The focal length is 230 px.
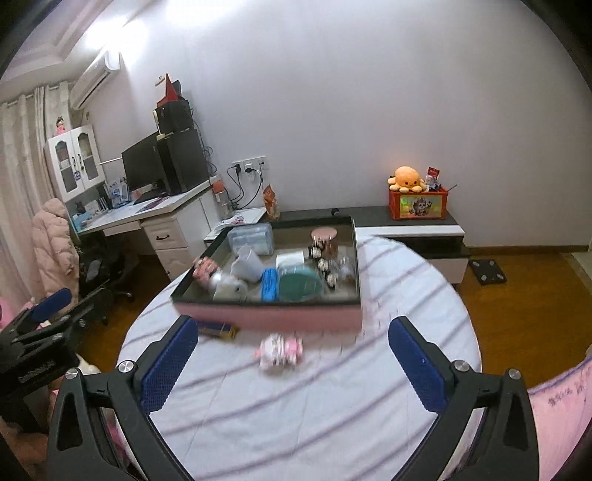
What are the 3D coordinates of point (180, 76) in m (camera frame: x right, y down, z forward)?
(-0.786, -1.255, 1.094)

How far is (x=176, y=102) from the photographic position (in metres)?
1.036

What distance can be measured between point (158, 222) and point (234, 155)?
0.659 meters

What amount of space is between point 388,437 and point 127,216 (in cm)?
162.5

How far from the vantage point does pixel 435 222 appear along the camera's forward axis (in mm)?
1054

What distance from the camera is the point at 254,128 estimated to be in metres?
1.259

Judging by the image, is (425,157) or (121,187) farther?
(121,187)

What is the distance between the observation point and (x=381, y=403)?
0.186 m

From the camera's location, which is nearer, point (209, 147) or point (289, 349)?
point (289, 349)

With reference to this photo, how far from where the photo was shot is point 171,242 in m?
1.183

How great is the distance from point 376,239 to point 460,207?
49.22 inches

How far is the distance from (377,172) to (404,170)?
0.228m

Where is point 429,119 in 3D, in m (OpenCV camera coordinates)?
(0.803, -0.787, 0.981)

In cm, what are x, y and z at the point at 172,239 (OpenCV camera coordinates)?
(-68.0, -8.4, 117.2)

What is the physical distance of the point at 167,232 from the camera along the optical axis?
114.5 cm

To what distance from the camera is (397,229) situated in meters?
1.070

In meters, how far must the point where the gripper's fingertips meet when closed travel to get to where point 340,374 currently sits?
0.151

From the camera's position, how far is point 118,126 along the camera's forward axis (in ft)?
4.565

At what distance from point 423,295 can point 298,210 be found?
126.7cm

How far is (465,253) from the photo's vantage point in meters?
0.976

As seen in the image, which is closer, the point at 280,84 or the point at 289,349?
the point at 289,349

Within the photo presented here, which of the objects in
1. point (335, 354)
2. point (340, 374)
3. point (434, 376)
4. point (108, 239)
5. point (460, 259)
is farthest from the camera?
point (108, 239)

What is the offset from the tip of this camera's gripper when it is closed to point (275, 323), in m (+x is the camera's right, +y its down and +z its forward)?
(-0.023, 0.056, 0.163)

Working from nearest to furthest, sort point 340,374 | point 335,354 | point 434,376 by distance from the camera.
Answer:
point 434,376, point 340,374, point 335,354

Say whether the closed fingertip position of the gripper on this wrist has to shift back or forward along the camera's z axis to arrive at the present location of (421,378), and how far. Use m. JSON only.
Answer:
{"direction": "back", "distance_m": 0.061}

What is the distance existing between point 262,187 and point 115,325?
162.3cm

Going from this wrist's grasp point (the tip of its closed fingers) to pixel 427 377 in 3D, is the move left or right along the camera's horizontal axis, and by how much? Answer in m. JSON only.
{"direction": "right", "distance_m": 0.050}
